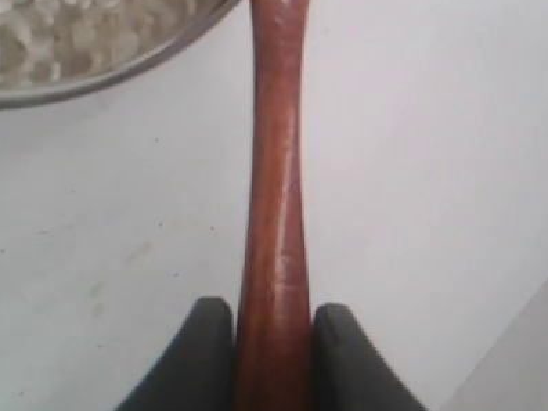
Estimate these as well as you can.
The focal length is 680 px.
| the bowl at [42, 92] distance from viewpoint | 114 millimeters |
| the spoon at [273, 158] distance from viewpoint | 104 millimeters |
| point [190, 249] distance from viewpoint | 238 millimeters |
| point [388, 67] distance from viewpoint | 287 millimeters |
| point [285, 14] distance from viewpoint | 106 millimeters |
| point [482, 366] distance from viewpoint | 497 millimeters |
